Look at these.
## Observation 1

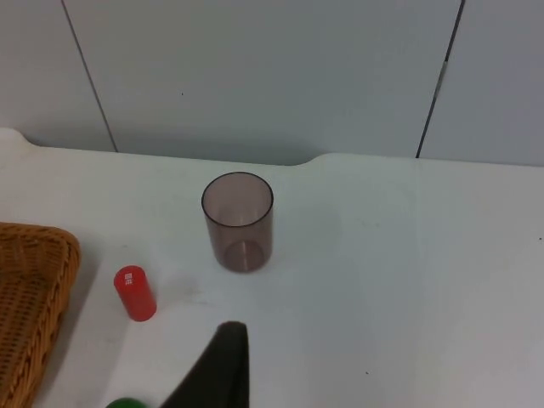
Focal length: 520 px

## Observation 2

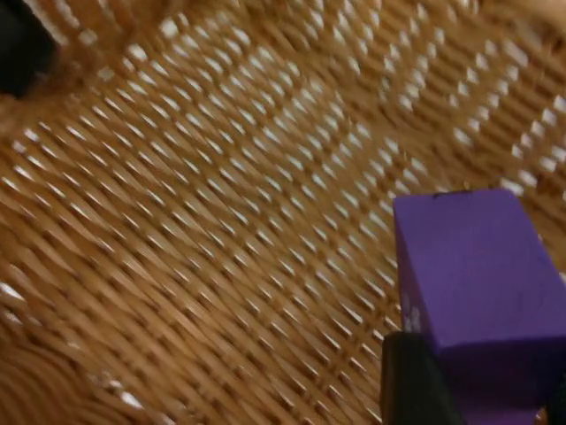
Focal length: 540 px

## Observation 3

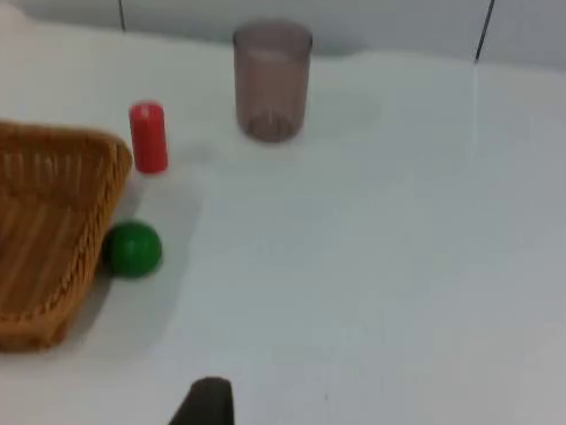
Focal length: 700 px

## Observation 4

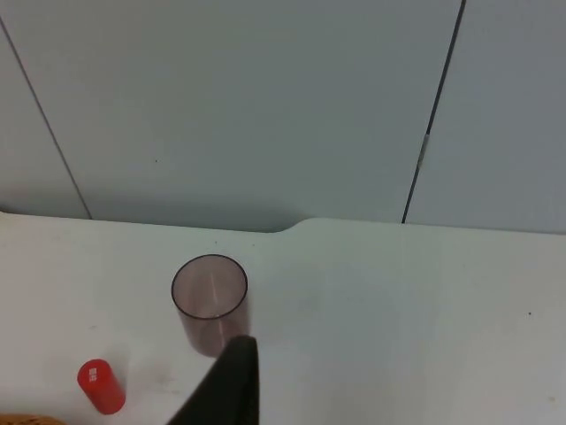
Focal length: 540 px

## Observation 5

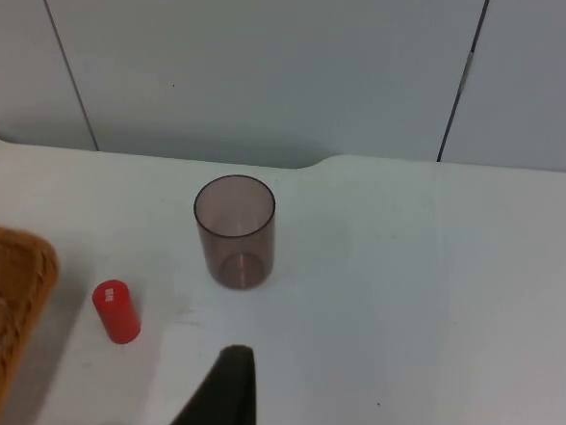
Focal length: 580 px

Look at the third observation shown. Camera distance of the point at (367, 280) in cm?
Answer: ~53.6 cm
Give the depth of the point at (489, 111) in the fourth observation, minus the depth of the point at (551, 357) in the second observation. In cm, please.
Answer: 40.0 cm
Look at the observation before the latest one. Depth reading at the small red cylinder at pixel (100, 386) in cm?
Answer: ~47.6 cm
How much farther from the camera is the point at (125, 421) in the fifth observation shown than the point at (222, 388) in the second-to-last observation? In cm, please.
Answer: 38.5 cm
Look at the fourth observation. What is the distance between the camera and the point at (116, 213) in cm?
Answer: ~70.3 cm
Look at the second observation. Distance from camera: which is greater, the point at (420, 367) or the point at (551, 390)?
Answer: The point at (551, 390)
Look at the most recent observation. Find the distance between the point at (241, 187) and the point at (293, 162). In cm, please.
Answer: ~18.4 cm
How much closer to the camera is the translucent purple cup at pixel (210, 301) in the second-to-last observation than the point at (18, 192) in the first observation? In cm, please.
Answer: 9.3 cm
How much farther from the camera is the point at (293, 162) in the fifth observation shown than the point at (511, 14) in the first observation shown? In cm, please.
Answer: 20.8 cm
